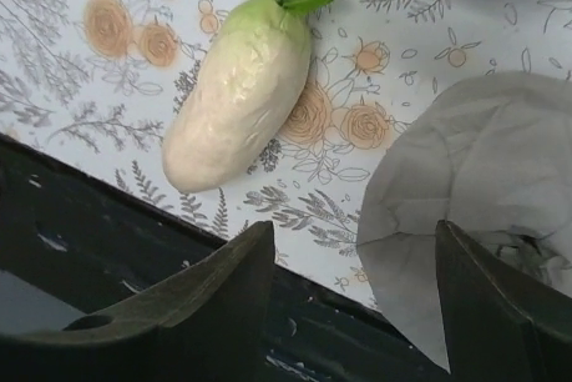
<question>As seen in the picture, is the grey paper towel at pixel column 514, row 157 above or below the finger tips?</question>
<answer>above</answer>
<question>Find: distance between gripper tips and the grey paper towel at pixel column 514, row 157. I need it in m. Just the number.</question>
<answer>0.054</answer>
